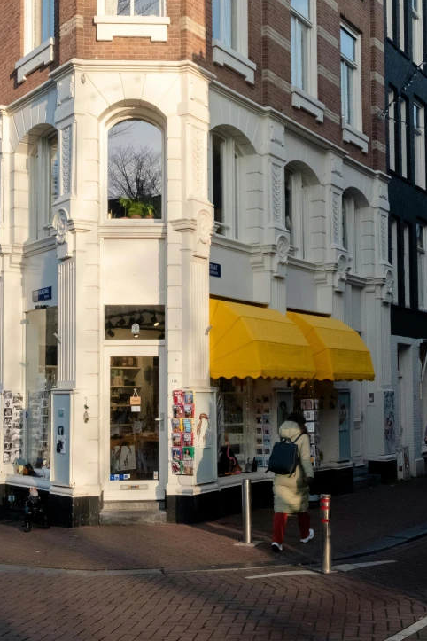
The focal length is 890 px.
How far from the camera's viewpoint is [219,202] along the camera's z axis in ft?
53.8

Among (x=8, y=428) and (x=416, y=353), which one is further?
(x=416, y=353)

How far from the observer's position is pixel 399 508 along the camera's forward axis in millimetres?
16333

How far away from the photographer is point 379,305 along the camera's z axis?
21.3 metres

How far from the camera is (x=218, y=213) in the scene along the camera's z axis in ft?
53.4

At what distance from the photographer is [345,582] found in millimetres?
9596

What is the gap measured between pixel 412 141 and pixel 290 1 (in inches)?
319

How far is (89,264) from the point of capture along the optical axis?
1458 centimetres

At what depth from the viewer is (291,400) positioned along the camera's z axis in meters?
17.5

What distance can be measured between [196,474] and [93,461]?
166cm

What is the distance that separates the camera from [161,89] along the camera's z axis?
14818 mm

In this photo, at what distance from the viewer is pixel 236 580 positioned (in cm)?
986

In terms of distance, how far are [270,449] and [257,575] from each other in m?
6.57

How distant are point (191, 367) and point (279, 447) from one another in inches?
119

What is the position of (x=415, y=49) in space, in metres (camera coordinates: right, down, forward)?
(5.80, -7.81, 25.53)

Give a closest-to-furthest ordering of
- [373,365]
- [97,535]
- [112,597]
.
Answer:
[112,597] → [97,535] → [373,365]

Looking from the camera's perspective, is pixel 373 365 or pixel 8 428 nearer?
pixel 8 428

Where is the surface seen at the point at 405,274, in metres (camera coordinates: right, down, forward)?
(5.22, -1.25, 24.10)

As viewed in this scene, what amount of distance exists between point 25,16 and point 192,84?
417 centimetres

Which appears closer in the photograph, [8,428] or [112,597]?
[112,597]

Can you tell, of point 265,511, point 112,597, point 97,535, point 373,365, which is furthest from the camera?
point 373,365

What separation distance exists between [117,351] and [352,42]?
10.8 metres

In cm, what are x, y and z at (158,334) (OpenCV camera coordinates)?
(-92, 24, 1471)
